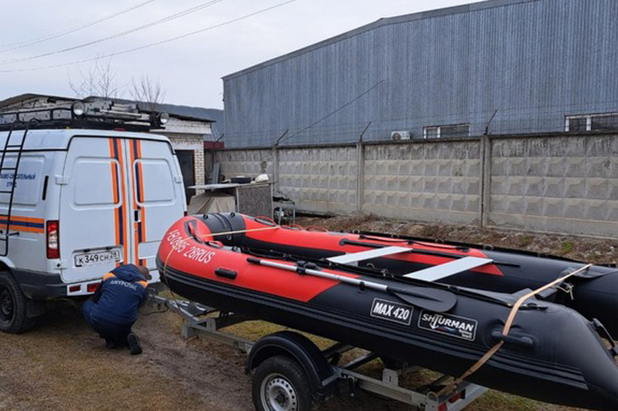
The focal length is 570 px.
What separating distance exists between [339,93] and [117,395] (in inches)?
696

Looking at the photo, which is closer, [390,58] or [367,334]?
[367,334]

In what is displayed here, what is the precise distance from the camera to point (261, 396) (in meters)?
3.93

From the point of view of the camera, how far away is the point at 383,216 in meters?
13.2

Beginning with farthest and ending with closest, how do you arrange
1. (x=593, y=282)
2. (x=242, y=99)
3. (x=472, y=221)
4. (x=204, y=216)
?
1. (x=242, y=99)
2. (x=472, y=221)
3. (x=204, y=216)
4. (x=593, y=282)

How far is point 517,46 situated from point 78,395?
49.7 feet

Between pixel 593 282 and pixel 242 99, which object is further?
pixel 242 99

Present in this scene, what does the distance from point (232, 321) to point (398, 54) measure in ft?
51.4

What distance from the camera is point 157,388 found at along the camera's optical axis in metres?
4.64

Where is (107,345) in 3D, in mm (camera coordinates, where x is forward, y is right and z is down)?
(5624, -2056, 1429)

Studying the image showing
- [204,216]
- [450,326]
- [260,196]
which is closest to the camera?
[450,326]

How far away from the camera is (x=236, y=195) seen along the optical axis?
13135 mm

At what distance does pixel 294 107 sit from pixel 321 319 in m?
19.9

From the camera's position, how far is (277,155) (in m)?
15.8

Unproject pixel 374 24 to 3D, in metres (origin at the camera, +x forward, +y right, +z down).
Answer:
(19.60, 2.21, -6.16)

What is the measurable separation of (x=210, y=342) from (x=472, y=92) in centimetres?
1366

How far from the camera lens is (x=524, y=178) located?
10.7 meters

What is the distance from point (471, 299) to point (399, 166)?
32.1 feet

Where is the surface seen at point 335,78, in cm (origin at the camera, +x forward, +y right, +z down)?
(2112, 98, -470)

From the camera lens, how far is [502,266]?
14.5 ft

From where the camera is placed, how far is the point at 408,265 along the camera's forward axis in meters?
4.80

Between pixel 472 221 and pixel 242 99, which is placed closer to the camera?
pixel 472 221

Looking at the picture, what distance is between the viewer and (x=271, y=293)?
12.9ft
